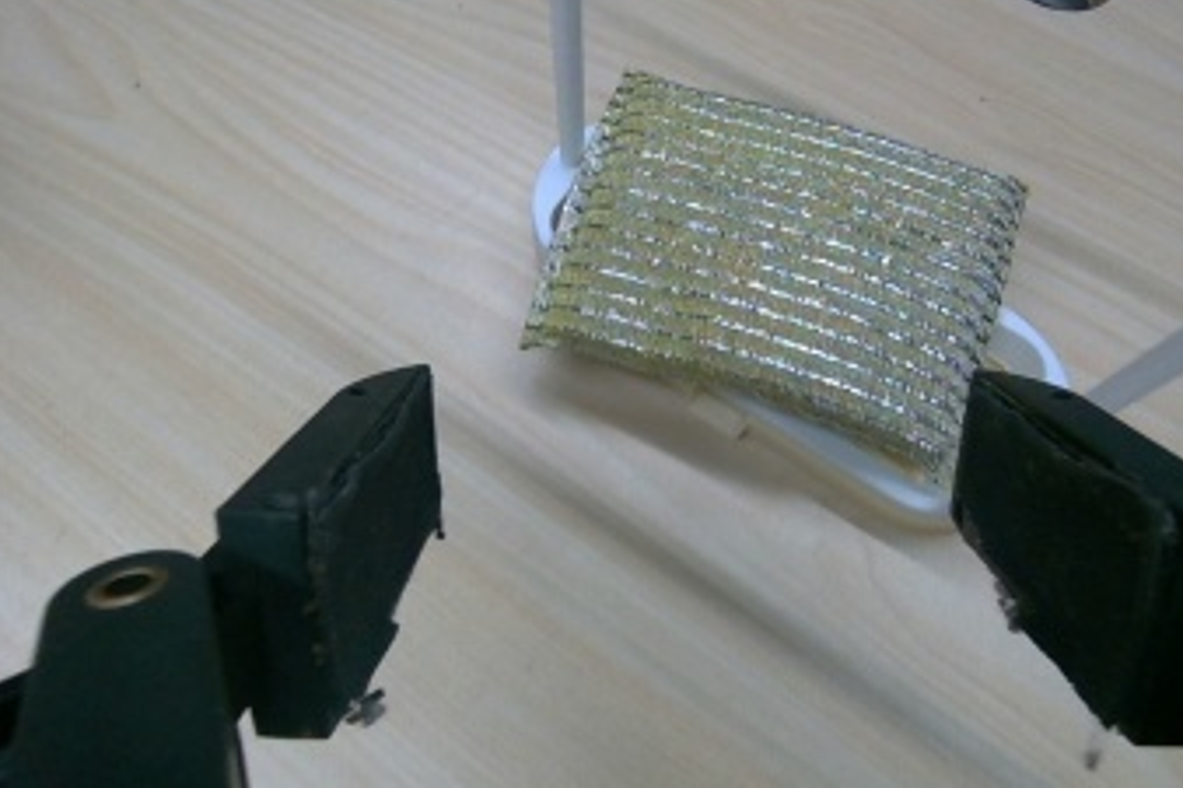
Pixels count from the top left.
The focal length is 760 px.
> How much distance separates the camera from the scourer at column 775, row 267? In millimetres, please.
The camera is 204 mm from the scourer at column 775, row 267.
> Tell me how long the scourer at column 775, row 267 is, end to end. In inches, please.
Best guess, 4.9 in.
